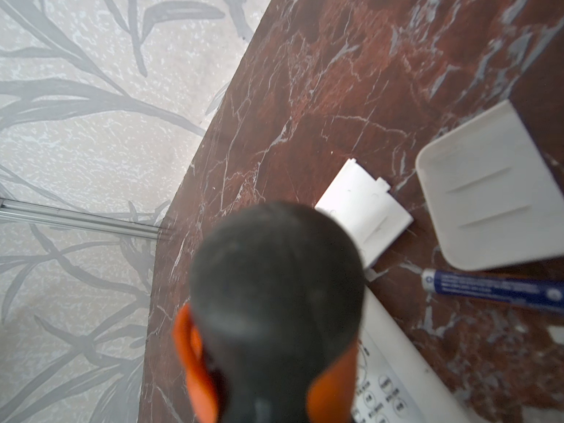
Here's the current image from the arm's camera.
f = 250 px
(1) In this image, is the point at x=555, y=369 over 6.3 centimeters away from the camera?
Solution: yes
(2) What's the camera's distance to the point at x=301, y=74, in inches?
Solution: ~9 inches
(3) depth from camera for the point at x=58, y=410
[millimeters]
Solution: ~477 millimeters
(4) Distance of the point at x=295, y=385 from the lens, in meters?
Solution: ~0.07 meters
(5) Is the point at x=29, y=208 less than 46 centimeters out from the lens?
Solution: no
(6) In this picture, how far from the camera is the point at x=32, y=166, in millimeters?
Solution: ~520 millimeters
